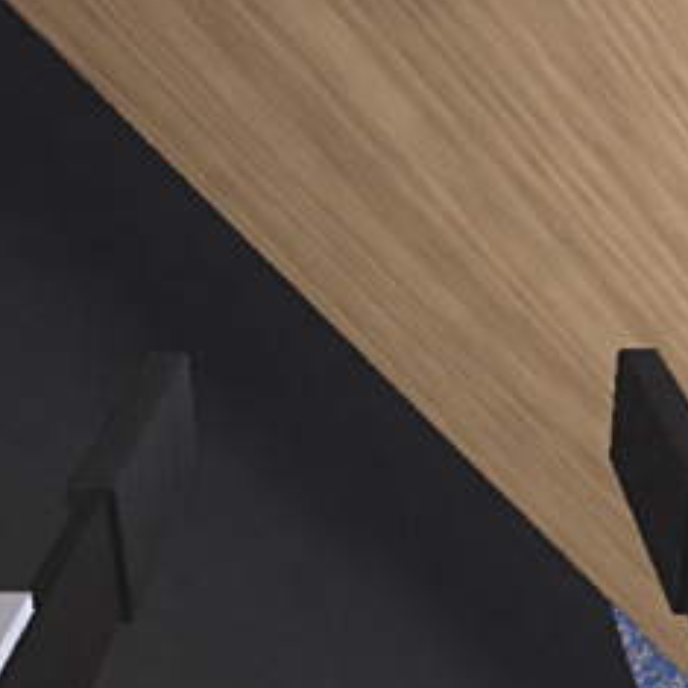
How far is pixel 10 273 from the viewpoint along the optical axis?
0.65 metres

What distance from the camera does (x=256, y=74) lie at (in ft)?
1.58

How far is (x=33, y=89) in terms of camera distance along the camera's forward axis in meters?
0.85

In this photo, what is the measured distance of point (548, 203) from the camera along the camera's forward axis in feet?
1.65

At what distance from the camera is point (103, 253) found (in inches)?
30.15
